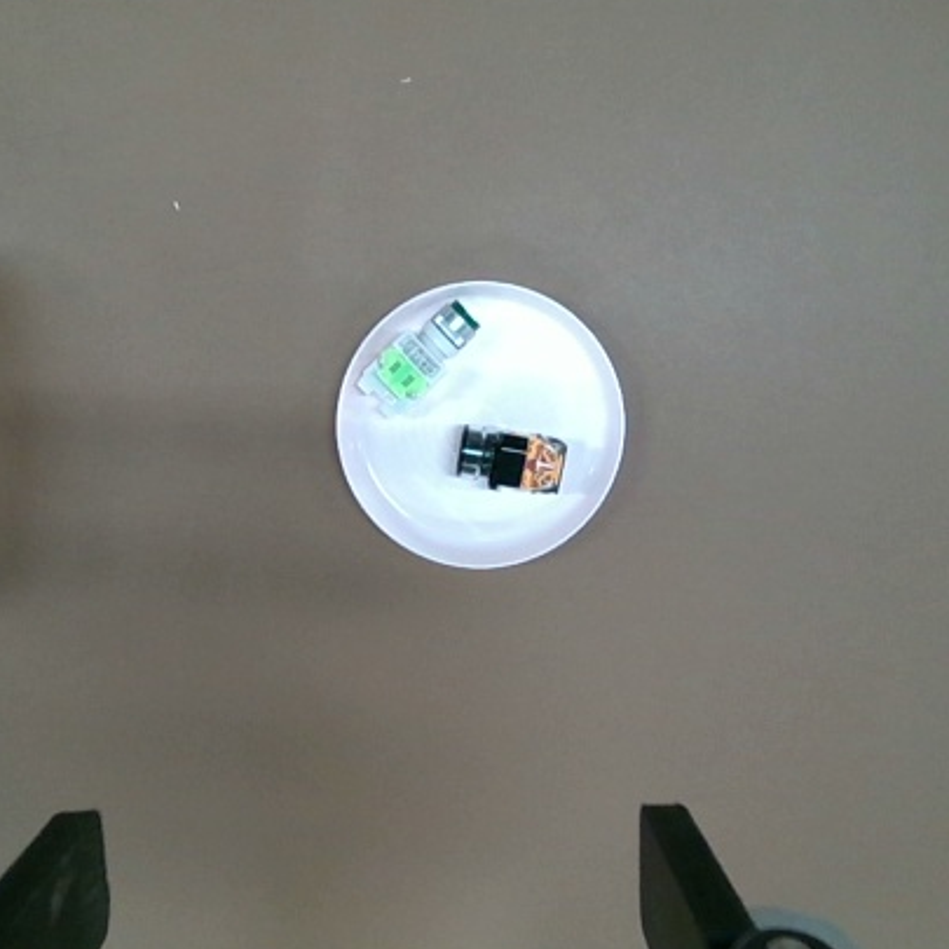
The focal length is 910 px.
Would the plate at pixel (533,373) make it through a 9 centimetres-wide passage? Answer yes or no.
no
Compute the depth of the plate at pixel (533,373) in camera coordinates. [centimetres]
58.7 centimetres or so.
